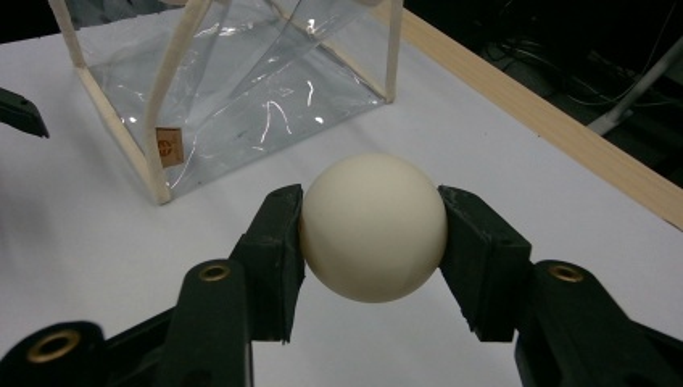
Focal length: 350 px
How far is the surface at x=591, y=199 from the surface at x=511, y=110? 14.9 cm
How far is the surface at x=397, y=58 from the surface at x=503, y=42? 165.1 cm
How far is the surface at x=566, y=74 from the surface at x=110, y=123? 177.0 cm
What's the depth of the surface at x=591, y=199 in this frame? 31.9 cm
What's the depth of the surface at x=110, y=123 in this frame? 30.7 cm
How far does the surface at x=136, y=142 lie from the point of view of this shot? 30.2 cm
